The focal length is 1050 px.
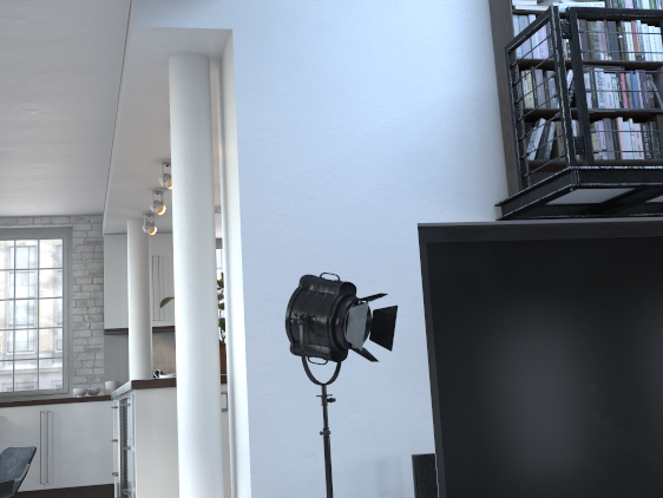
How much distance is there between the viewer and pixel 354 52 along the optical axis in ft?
19.1

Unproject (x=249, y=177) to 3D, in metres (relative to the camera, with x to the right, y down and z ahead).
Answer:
(-0.44, -0.38, 5.56)

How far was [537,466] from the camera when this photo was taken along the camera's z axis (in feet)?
19.1

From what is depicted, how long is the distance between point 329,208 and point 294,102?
62cm

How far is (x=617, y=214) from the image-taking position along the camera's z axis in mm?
5939

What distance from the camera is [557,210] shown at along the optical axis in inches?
232

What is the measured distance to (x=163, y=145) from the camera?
817 cm

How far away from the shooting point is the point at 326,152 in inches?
224

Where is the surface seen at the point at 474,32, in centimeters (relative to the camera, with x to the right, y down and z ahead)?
(84, -126, 600)

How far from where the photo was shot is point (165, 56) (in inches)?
238

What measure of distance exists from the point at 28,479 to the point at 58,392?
1151 mm

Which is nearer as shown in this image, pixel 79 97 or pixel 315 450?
pixel 315 450

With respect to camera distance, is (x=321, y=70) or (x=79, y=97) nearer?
(x=321, y=70)

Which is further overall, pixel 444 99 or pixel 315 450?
pixel 444 99

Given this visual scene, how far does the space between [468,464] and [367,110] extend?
1995 millimetres

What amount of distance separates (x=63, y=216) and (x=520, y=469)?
317 inches

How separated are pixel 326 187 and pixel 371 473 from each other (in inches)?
59.3

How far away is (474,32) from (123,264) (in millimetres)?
7054

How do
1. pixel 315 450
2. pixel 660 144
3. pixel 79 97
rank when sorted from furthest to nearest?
1. pixel 79 97
2. pixel 660 144
3. pixel 315 450

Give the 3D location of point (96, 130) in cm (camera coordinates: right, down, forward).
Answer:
(-197, -99, 876)

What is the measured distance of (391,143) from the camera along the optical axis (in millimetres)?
5777

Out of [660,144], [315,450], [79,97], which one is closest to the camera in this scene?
[315,450]

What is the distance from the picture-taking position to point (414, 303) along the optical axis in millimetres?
5670
